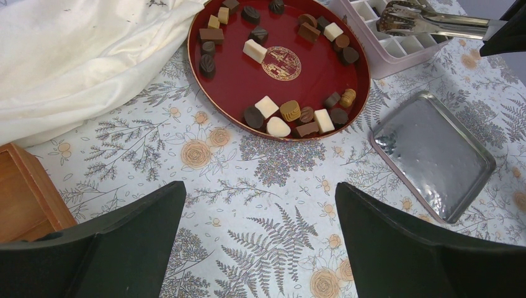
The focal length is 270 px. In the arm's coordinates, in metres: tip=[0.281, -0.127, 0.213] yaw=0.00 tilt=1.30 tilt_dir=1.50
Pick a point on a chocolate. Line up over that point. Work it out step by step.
Chocolate: pixel (207, 64)
Where the gripper would land: (226, 232)
Offset right in the picture ≈ -0.043 m
Offset up in the picture ≈ 0.232 m
Picture right, in the arm's axes = (cos(yaw), sin(yaw)) = (cos(0.00), sin(0.00)) = (1.000, 0.000)
Picture up, in the arm's axes = (-sin(yaw), cos(yaw)) = (0.000, 1.000)
Move = offset right × picture right + offset up × picture up = -0.043 × (1.000, 0.000) + 0.232 × (0.000, 1.000) = (-0.043, 0.232) m
New position = tip + move = (0.281, -0.127) + (-0.043, 0.232) = (0.238, 0.105) m
Length of the move = √((-0.043)² + 0.232²) = 0.236 m
Lined up before moving (within 0.02 m)? 0.236 ≥ 0.02, so no
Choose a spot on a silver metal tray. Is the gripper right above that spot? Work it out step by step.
Silver metal tray: pixel (433, 153)
Where the gripper would land: (226, 232)
Offset right in the picture ≈ 0.344 m
Offset up in the picture ≈ 0.136 m
Picture right, in the arm's axes = (cos(yaw), sin(yaw)) = (cos(0.00), sin(0.00)) = (1.000, 0.000)
Picture up, in the arm's axes = (-sin(yaw), cos(yaw)) = (0.000, 1.000)
Move = offset right × picture right + offset up × picture up = 0.344 × (1.000, 0.000) + 0.136 × (0.000, 1.000) = (0.344, 0.136) m
New position = tip + move = (0.281, -0.127) + (0.344, 0.136) = (0.625, 0.009) m
Length of the move = √(0.344² + 0.136²) = 0.370 m
Lined up (within 0.02 m)? 0.370 ≥ 0.02, so no
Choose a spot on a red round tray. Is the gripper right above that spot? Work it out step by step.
Red round tray: pixel (242, 83)
Where the gripper would land: (226, 232)
Offset right in the picture ≈ 0.011 m
Offset up in the picture ≈ 0.219 m
Picture right, in the arm's axes = (cos(yaw), sin(yaw)) = (cos(0.00), sin(0.00)) = (1.000, 0.000)
Picture up, in the arm's axes = (-sin(yaw), cos(yaw)) = (0.000, 1.000)
Move = offset right × picture right + offset up × picture up = 0.011 × (1.000, 0.000) + 0.219 × (0.000, 1.000) = (0.011, 0.219) m
New position = tip + move = (0.281, -0.127) + (0.011, 0.219) = (0.292, 0.092) m
Length of the move = √(0.011² + 0.219²) = 0.219 m
Lined up (within 0.02 m)? 0.219 ≥ 0.02, so no
